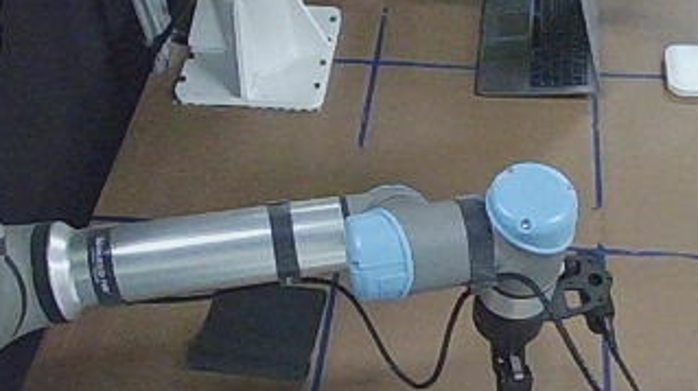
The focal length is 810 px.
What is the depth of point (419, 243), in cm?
65.1
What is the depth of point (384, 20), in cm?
155.5
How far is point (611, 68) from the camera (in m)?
1.472
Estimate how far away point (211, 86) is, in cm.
142.1
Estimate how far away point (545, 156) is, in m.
1.351
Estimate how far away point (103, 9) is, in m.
1.462
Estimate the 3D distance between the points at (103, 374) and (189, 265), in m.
0.467
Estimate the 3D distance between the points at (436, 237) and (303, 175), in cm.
71.8
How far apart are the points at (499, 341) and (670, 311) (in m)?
0.460
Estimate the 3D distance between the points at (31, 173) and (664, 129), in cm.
103.7
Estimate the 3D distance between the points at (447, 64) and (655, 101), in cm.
37.9
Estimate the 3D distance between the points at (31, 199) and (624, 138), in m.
0.968
